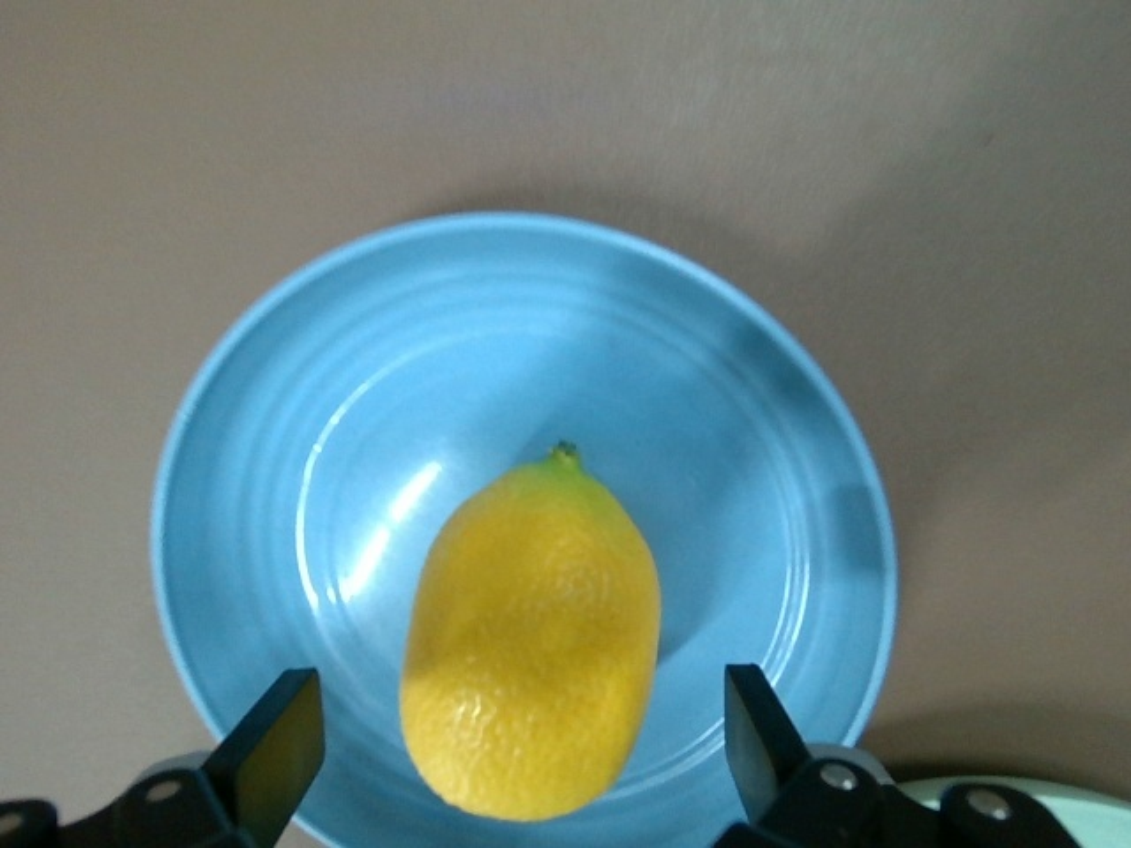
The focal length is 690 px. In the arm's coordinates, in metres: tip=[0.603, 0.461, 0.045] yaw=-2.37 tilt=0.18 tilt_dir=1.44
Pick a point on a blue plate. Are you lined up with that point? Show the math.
Blue plate: at (246, 461)
Spot straight below the gripper: (524, 675)
Offset right in the picture ≈ -0.081 m
Offset up in the picture ≈ 0.044 m
Picture right, in the arm's axes = (cos(yaw), sin(yaw)) = (cos(-2.37), sin(-2.37)) = (-0.717, -0.697)
Picture up, in the arm's axes = (-sin(yaw), cos(yaw)) = (0.697, -0.717)
Move = offset right · picture right + offset up · picture up = -0.081 · (-0.717, -0.697) + 0.044 · (0.697, -0.717) = (0.089, 0.025) m
Target = tip + move = (0.603, 0.461) + (0.089, 0.025) = (0.692, 0.486) m
Length of the move = √(0.089² + 0.025²) = 0.092 m
Lined up (within 0.02 m)? 0.092 ≥ 0.02, so no
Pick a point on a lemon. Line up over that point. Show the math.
Lemon: at (532, 642)
Spot straight below the gripper: (524, 675)
Offset right in the picture ≈ 0.006 m
Offset up in the picture ≈ 0.021 m
Picture right, in the arm's axes = (cos(yaw), sin(yaw)) = (cos(-2.37), sin(-2.37)) = (-0.717, -0.697)
Picture up, in the arm's axes = (-sin(yaw), cos(yaw)) = (0.697, -0.717)
Move = offset right · picture right + offset up · picture up = 0.006 · (-0.717, -0.697) + 0.021 · (0.697, -0.717) = (0.010, -0.019) m
Target = tip + move = (0.603, 0.461) + (0.010, -0.019) = (0.613, 0.442) m
Length of the move = √(0.010² + (-0.019)²) = 0.021 m
Already lined up (within 0.02 m)? 0.021 ≥ 0.02, so no
